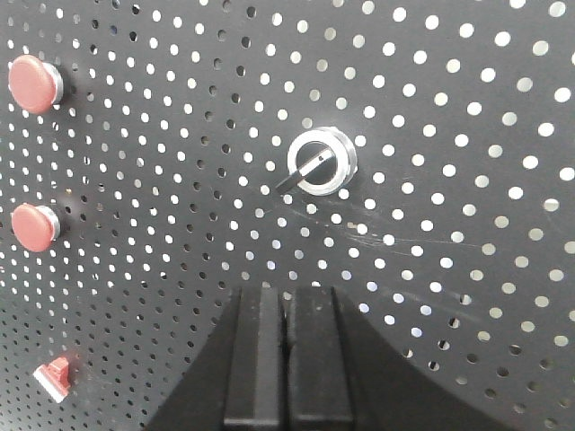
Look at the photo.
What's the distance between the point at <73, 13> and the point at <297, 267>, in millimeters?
~233 mm
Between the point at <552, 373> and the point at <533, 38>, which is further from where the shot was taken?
the point at <552, 373>
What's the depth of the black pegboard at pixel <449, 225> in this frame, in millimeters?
~247 mm
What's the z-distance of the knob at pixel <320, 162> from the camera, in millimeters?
~251 mm
